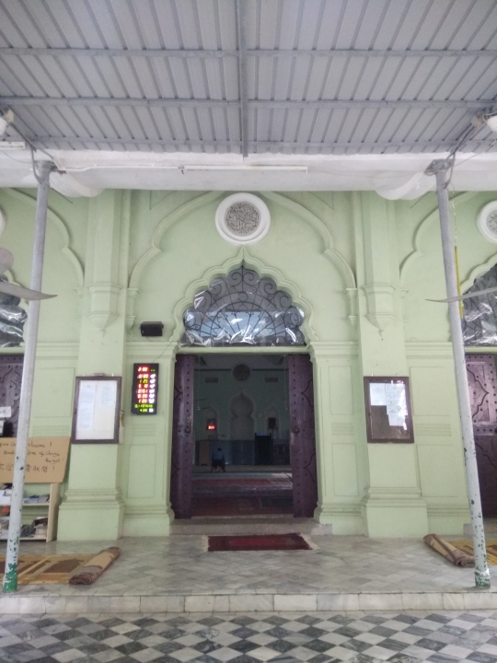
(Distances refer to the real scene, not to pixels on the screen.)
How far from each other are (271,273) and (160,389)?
2070 millimetres

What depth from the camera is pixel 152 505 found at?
5750 millimetres

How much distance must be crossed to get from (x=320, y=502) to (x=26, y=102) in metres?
5.19

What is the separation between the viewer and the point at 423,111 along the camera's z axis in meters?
4.15

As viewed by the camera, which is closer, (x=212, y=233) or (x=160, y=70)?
(x=160, y=70)

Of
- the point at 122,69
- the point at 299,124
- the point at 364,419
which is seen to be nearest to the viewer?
the point at 122,69

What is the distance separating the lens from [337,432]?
19.7 feet

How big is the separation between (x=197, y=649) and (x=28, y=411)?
7.75ft

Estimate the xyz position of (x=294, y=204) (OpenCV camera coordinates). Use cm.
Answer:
(62, -169, 645)

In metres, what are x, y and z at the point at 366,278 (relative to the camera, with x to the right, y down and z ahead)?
(1.51, -0.68, 6.17)

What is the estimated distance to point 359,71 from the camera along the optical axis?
145 inches

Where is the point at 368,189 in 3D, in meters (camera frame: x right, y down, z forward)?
(1.47, -1.74, 5.89)

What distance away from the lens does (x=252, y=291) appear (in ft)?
21.6

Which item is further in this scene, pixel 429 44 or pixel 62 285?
pixel 62 285

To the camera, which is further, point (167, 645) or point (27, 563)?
point (27, 563)

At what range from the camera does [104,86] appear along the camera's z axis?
3.83m

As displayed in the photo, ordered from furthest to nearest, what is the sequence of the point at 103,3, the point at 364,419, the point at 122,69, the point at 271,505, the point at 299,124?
1. the point at 271,505
2. the point at 364,419
3. the point at 299,124
4. the point at 122,69
5. the point at 103,3

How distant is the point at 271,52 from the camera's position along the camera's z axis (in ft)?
11.4

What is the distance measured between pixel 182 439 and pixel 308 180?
359 centimetres

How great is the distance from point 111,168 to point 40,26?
5.85 feet

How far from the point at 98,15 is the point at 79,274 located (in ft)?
11.6

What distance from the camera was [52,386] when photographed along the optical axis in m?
6.01

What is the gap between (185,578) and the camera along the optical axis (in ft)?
13.4
